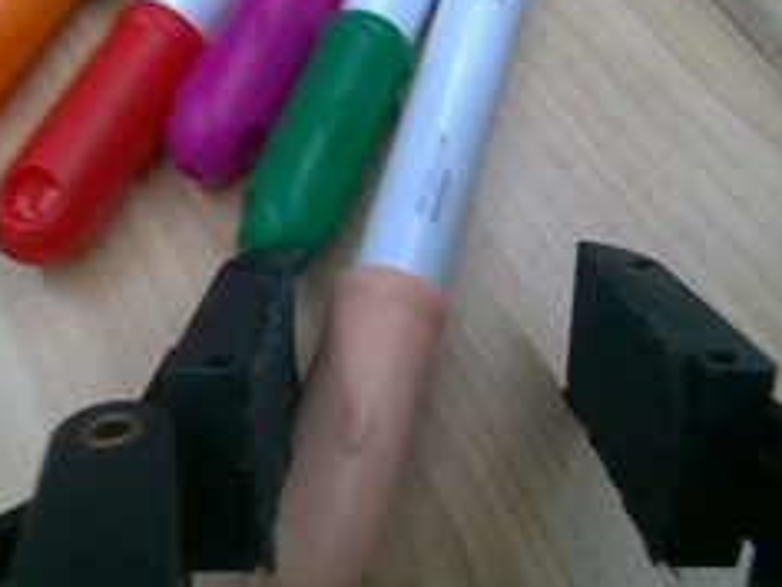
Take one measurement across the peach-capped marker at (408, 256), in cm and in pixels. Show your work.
Actual size: about 1.3 cm
Opposite edges: (363, 244), (449, 268)
Size in pixels = sqrt((449 - 363)^2 + (268 - 244)^2) = 89 px
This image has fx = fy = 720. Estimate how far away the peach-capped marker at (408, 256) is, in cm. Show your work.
Depth = focal length * actual size / size in pixels = 720 * 1.3 / 89 = 10.5 cm
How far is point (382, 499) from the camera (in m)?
0.093
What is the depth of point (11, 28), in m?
0.124
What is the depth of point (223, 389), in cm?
6.6
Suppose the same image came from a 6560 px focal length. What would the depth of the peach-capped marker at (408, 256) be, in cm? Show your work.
Depth = focal length * actual size / size in pixels = 6560 * 1.3 / 89 = 95.8 cm
